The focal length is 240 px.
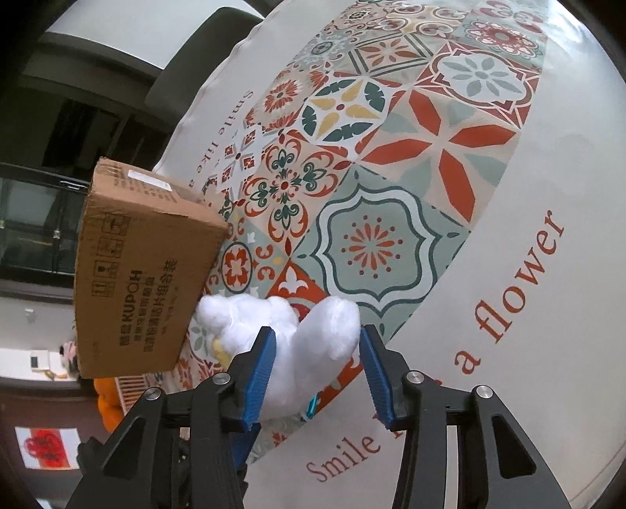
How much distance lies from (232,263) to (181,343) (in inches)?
5.90

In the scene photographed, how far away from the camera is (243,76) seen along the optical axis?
29.9cm

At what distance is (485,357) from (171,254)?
0.27m

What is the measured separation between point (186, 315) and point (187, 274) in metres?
0.06

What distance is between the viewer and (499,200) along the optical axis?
4.57 inches

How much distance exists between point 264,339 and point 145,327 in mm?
205

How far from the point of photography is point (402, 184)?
0.15m

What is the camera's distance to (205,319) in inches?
5.66

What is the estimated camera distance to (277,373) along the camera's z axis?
0.403ft

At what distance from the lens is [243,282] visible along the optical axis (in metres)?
0.22

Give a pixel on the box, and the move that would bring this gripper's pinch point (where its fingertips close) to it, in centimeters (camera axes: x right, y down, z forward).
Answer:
[141, 274], offset (-16.8, -3.2, 5.6)

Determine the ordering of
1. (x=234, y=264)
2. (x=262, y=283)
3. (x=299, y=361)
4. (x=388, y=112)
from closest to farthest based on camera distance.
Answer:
(x=299, y=361) < (x=388, y=112) < (x=262, y=283) < (x=234, y=264)

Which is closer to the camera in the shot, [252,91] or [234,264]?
[234,264]

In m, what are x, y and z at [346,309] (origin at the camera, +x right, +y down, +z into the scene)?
(0.014, 0.019, 0.114)

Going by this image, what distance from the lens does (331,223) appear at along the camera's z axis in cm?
18.0

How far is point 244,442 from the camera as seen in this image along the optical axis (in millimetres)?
153

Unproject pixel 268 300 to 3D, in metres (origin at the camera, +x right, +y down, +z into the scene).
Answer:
(-0.035, 0.022, 0.172)

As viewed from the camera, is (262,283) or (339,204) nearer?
(339,204)
